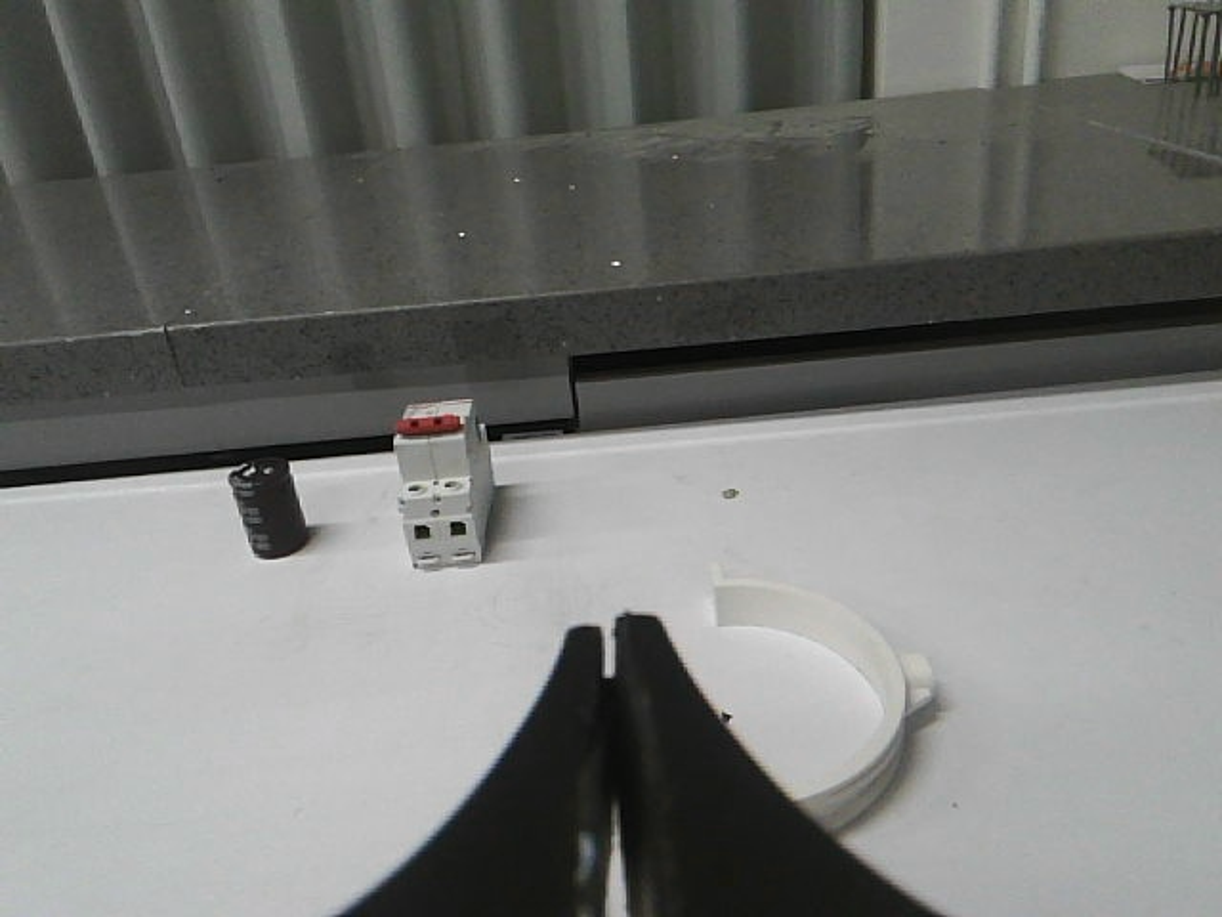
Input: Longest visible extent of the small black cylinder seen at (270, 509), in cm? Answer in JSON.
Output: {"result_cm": 5.2}
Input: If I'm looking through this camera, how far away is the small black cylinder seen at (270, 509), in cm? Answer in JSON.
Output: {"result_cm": 48.2}
